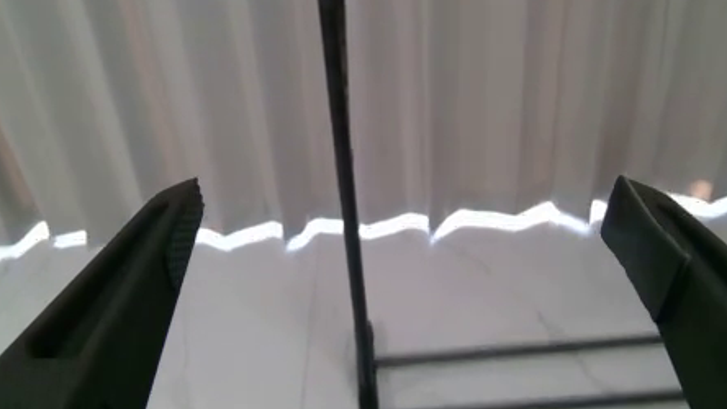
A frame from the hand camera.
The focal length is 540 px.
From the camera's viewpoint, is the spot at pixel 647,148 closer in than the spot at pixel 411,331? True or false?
false
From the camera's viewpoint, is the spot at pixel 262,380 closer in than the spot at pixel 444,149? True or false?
true
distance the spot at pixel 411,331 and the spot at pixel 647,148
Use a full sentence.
The distance from the spot at pixel 411,331 to the spot at pixel 647,148 is 0.80 meters.
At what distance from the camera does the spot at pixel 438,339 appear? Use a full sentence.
The distance from the camera to the spot at pixel 438,339 comes out to 1.14 meters.
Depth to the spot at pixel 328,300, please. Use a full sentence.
Measured from the camera, the spot at pixel 328,300 is 1.27 meters away.
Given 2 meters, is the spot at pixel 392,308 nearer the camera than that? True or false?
true
